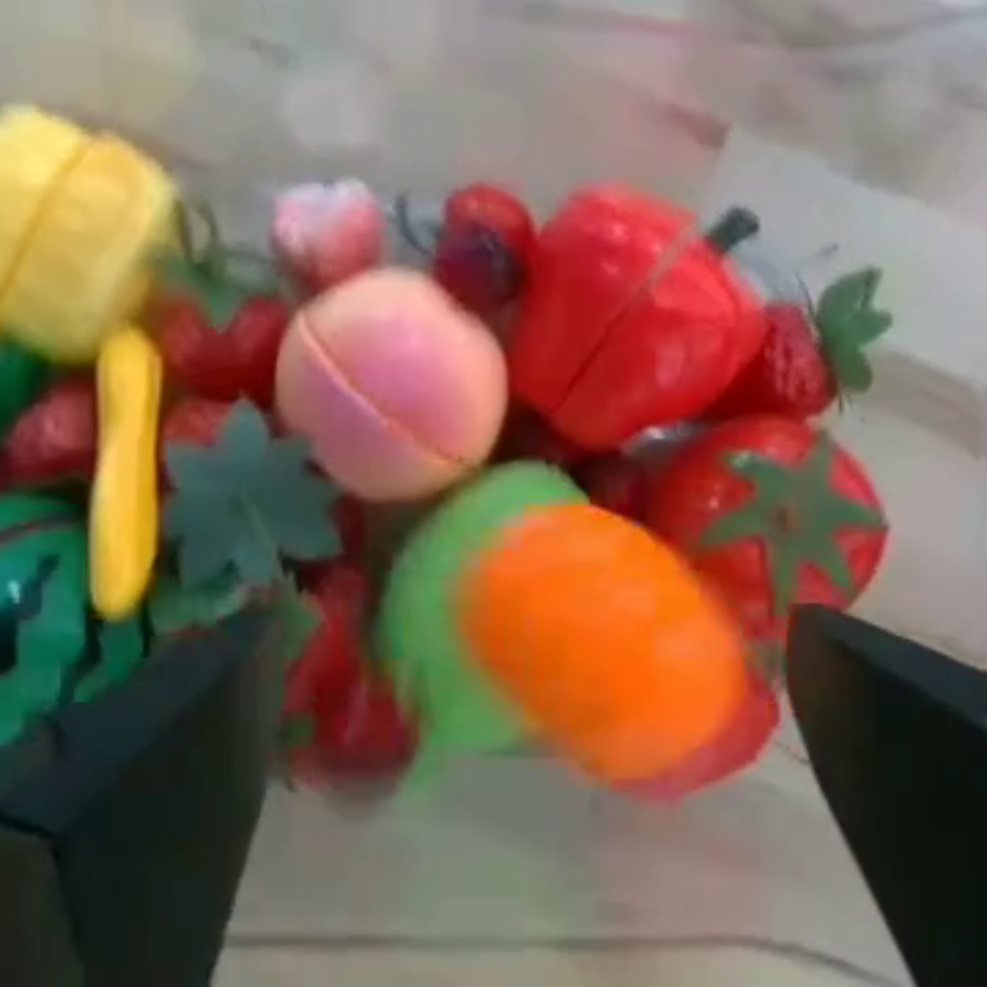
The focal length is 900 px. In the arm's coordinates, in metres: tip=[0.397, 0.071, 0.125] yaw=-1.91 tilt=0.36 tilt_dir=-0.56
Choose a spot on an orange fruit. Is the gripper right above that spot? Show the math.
Orange fruit: pixel (601, 637)
Spot straight below the gripper: (495, 579)
Gap right in the image: about 0.019 m
Gap up in the image: about -0.010 m
Image right, in the arm's axes = (cos(yaw), sin(yaw)) = (cos(-1.91), sin(-1.91)) = (-0.333, -0.943)
Image up, in the arm's axes = (-sin(yaw), cos(yaw)) = (0.943, -0.333)
Move = gap right * image right + gap up * image up = 0.019 * (-0.333, -0.943) + (-0.010) * (0.943, -0.333) = (-0.016, -0.015) m
New position = tip + move = (0.397, 0.071) + (-0.016, -0.015) = (0.381, 0.056) m
Distance to move = sqrt((-0.016)^2 + (-0.015)^2) = 0.022 m
Lined up (within 0.02 m)? 0.022 >= 0.02, so no
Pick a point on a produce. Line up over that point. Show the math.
Produce: pixel (393, 385)
Spot straight below the gripper: (495, 579)
Gap right in the image: about -0.021 m
Gap up in the image: about 0.041 m
Image right, in the arm's axes = (cos(yaw), sin(yaw)) = (cos(-1.91), sin(-1.91)) = (-0.333, -0.943)
Image up, in the arm's axes = (-sin(yaw), cos(yaw)) = (0.943, -0.333)
Move = gap right * image right + gap up * image up = -0.021 * (-0.333, -0.943) + 0.041 * (0.943, -0.333) = (0.046, 0.006) m
New position = tip + move = (0.397, 0.071) + (0.046, 0.006) = (0.443, 0.077) m
Distance to move = sqrt(0.046^2 + 0.006^2) = 0.046 m
Lined up before moving (within 0.02 m)? 0.046 >= 0.02, so no
